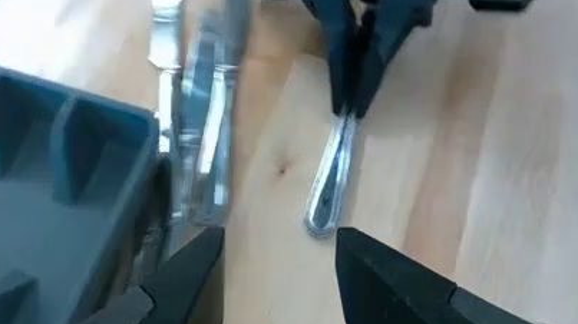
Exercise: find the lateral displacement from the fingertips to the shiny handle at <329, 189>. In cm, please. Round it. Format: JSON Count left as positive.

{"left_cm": -4}

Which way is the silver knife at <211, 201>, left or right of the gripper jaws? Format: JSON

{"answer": "left"}

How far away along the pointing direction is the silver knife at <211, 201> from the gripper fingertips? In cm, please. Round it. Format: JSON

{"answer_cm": 17}

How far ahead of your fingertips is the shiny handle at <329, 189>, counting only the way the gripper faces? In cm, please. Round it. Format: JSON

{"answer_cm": 17}

